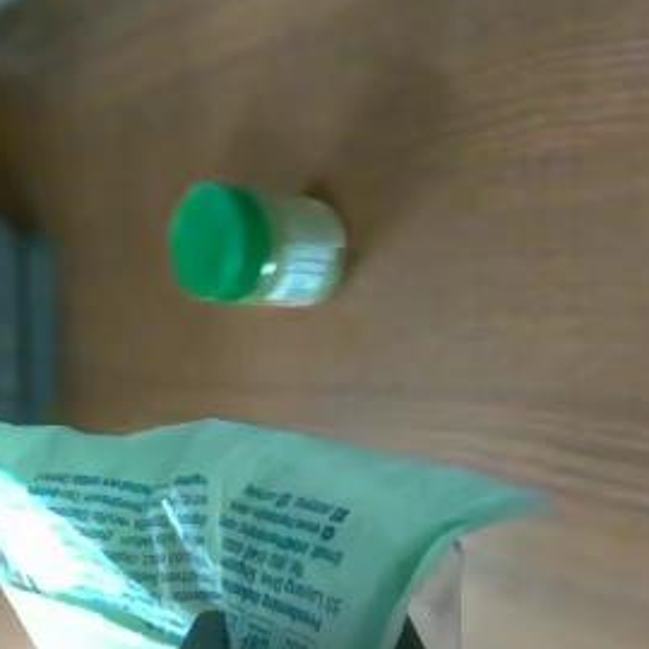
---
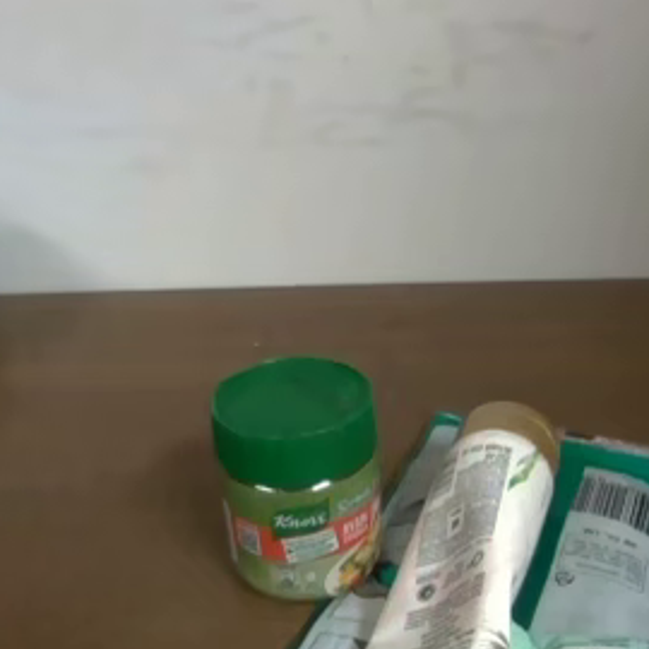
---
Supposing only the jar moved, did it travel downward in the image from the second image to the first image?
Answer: No.
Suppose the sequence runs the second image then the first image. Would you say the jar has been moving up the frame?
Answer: Yes.
